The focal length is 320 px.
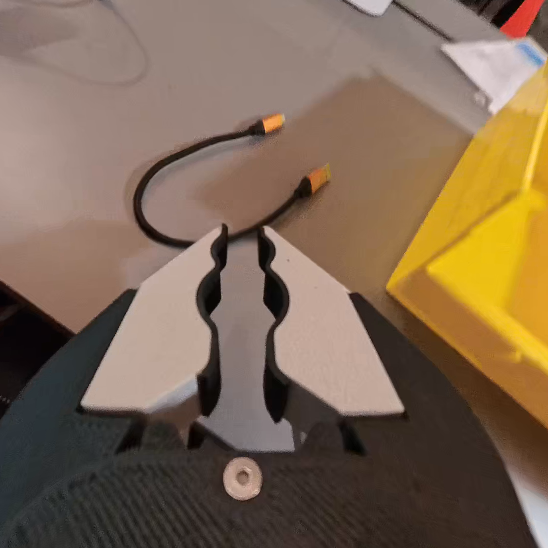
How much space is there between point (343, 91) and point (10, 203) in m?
0.294

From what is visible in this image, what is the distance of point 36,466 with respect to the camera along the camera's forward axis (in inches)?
2.09

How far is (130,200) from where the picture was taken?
0.590 feet

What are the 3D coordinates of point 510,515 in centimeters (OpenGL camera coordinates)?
(3.6, -3.7, -5.5)

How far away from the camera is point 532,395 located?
7.41 inches

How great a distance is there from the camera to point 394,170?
0.286m

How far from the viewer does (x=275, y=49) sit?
0.300 metres

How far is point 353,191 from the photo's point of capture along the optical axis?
25.5 cm

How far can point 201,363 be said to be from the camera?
0.237 feet

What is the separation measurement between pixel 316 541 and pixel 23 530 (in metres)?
0.040

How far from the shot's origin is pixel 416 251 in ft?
0.692

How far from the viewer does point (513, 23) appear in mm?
2297

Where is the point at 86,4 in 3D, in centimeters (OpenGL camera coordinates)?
(-15.1, 21.7, -23.1)

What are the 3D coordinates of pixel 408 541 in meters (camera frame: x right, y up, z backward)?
(0.018, -0.036, -0.048)

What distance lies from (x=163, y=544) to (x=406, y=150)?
0.332 meters
